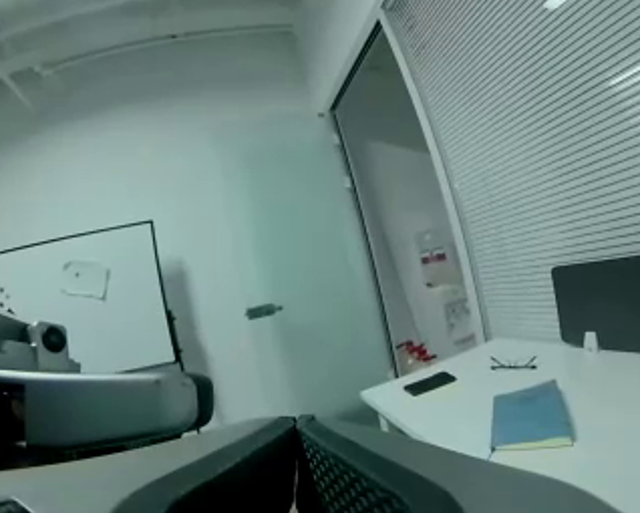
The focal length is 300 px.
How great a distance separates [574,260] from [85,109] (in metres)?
3.04

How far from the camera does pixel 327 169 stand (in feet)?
6.93

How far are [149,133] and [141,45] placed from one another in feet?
2.71

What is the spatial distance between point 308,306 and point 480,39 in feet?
5.40

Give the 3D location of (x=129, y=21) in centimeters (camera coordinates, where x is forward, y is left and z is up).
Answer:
(176.2, 144.3, 184.2)

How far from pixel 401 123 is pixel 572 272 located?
92.19 inches

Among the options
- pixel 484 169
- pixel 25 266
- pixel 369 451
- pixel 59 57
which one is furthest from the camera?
pixel 59 57

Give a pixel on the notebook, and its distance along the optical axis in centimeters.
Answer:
(536, 419), 47.9 centimeters

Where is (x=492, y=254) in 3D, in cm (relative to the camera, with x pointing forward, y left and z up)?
(107.5, -65.1, 0.9)

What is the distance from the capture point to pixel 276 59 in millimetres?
2355

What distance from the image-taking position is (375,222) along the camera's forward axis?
7.966 ft

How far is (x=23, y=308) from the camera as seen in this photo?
135.2 cm

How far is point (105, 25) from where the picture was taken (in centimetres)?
169.3

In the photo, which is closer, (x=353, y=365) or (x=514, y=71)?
(x=514, y=71)

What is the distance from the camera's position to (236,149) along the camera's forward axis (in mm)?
1964

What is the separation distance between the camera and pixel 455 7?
91.8 centimetres

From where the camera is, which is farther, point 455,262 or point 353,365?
point 455,262

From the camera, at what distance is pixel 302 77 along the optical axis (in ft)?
7.86
